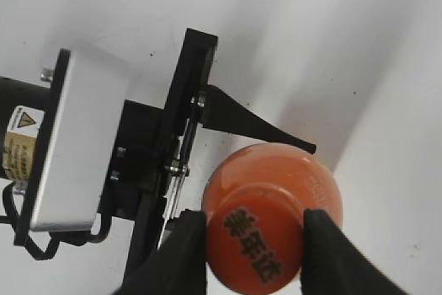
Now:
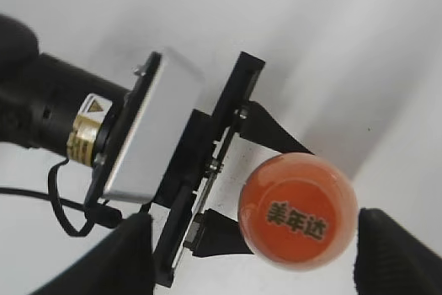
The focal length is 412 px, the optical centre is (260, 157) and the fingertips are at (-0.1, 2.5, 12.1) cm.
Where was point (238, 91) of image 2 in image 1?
[192, 75]
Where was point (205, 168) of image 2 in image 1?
[165, 171]
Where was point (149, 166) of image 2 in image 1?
[82, 189]
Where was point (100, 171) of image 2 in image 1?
[23, 203]
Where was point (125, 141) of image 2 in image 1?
[44, 164]
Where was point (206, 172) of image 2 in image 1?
[170, 173]
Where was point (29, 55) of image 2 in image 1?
out of view
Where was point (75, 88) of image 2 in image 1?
[1, 101]
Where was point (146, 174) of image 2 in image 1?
[78, 199]
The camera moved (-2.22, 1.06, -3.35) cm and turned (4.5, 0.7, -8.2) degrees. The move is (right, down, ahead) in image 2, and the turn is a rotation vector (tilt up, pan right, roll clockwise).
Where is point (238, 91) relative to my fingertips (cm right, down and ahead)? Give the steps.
Same point in image 1: (192, 75)
Lens distortion: small
Corrected for the turn = (192, 75) rotated by (-4.5, -0.7, 8.2) degrees = (198, 99)
Shift in x = 198 - 238 = -40 px
Pixels from centre = 198 - 260 = -62 px
Depth = (focal length * move right - pixels from centre * move ahead) / shift = (412 * (-2.22) - (-62) * (-3.35)) / (-40) = (-914.64 - 207.7) / (-40) = -1122.34 / (-40) = 28.1 cm
Right of the camera = (x - centre x) * depth / focal length = (238 - 260) * 28.1 / 412 = -1.5 cm
Down from the camera = (y - centre y) * depth / focal length = (91 - 157) * 28.1 / 412 = -4.5 cm
Offset = (right, down, depth) - fingertips = (-1.5, -4.5, 28.1) - (-0.1, 2.5, 12.1) = (-1.4, -7.0, 16.0) cm
Between the fingers? no
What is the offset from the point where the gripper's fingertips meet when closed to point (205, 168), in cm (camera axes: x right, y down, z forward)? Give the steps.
Same point in image 1: (165, 171)
Lens distortion: small
Corrected for the turn = (165, 171) rotated by (-4.5, -0.7, 8.2) degrees = (156, 189)
Shift in x = 156 - 205 = -49 px
Pixels from centre = 156 - 260 = -104 px
Depth = (focal length * move right - pixels from centre * move ahead) / shift = (412 * (-2.22) - (-104) * (-3.35)) / (-49) = (-914.64 - 348.4) / (-49) = -1263.04 / (-49) = 25.8 cm
Right of the camera = (x - centre x) * depth / focal length = (205 - 260) * 25.8 / 412 = -3.4 cm
Down from the camera = (y - centre y) * depth / focal length = (168 - 157) * 25.8 / 412 = 0.7 cm
Offset = (right, down, depth) - fingertips = (-3.4, 0.7, 25.8) - (-0.1, 2.5, 12.1) = (-3.3, -1.8, 13.7) cm
Between the fingers? no
